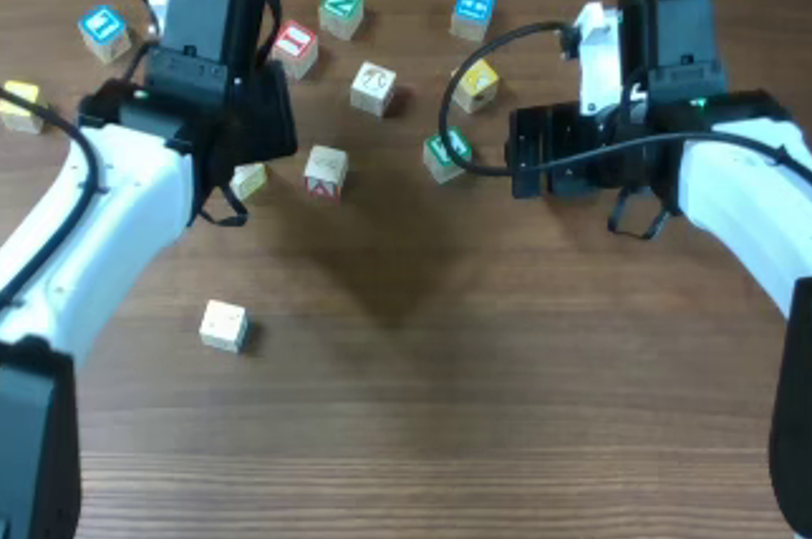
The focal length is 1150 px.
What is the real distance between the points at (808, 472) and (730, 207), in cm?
17.4
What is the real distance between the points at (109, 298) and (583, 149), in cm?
42.5
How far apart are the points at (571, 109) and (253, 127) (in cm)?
23.6
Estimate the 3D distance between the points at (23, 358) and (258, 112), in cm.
38.0
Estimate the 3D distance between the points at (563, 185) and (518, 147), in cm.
4.5
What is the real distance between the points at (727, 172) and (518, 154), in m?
0.255
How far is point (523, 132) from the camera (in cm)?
86.8
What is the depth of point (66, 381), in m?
0.492
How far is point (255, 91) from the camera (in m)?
0.809
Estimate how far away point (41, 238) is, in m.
0.550
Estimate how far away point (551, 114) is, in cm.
84.9
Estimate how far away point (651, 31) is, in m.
0.742
